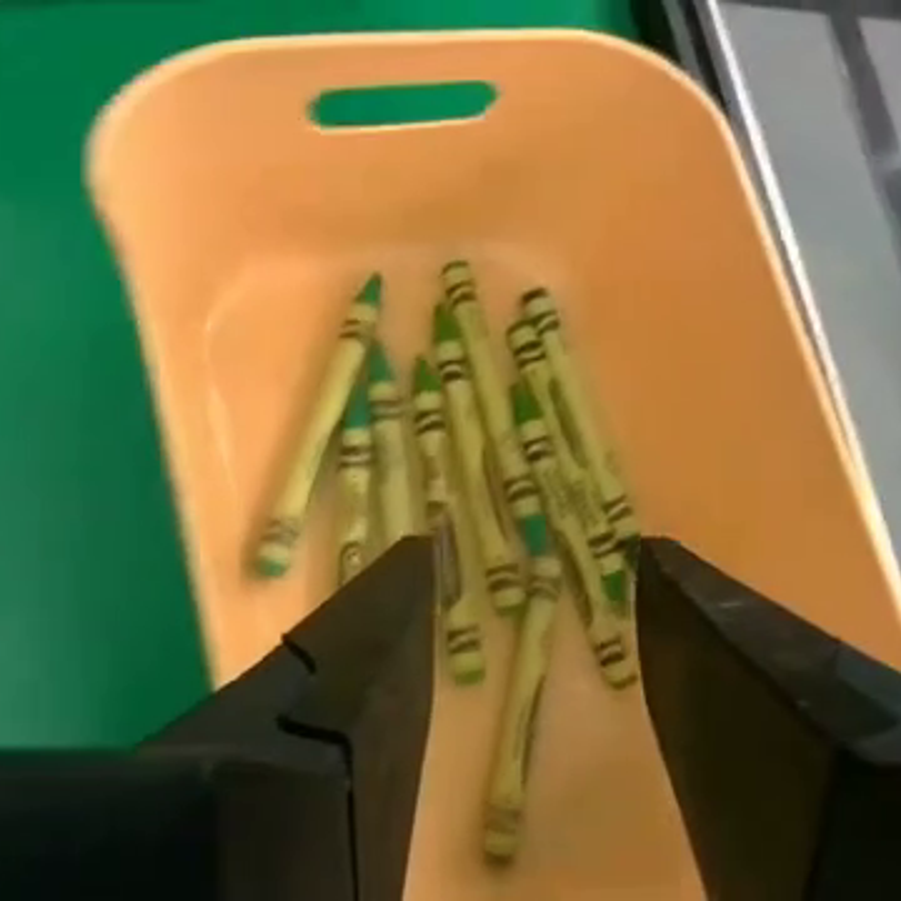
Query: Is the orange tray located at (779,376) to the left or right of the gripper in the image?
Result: Right
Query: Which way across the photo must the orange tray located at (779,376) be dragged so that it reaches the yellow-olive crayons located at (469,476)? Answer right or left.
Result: Left
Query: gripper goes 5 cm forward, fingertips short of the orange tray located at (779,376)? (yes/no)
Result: Yes
